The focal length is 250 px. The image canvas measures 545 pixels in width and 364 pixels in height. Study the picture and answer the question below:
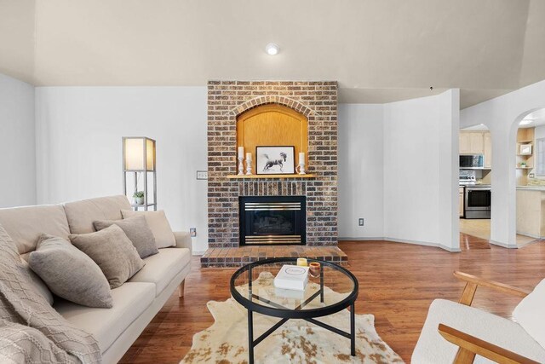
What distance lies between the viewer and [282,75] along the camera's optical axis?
11.3 ft

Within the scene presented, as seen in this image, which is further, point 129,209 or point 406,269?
point 406,269

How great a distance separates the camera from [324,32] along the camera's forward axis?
2918mm

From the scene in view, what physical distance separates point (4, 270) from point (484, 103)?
5868 millimetres

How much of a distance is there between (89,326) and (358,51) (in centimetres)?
357

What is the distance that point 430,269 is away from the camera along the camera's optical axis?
2.99 meters

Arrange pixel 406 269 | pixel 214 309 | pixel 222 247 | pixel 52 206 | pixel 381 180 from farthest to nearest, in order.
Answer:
pixel 381 180, pixel 222 247, pixel 406 269, pixel 214 309, pixel 52 206

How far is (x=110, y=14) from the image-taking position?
2.69 meters

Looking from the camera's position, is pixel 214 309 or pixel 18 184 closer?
pixel 214 309

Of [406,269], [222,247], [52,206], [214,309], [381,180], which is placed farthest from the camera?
[381,180]

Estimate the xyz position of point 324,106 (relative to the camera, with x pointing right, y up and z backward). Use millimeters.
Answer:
(731, 1063, -3584)

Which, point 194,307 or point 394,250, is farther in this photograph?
point 394,250

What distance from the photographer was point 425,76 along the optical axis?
349 centimetres

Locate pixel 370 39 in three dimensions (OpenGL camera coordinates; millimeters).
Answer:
(1156, 1687, -2996)

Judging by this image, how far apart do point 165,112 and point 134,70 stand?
0.64m

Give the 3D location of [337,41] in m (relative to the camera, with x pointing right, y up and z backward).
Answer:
(0.78, 1.68, -3.02)

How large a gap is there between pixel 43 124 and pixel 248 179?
122 inches

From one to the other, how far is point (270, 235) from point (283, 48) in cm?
248

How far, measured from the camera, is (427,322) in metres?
1.27

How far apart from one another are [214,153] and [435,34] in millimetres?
3090

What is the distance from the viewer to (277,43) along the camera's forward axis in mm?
3020

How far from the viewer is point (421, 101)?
4055 millimetres

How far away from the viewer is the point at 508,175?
3807 mm
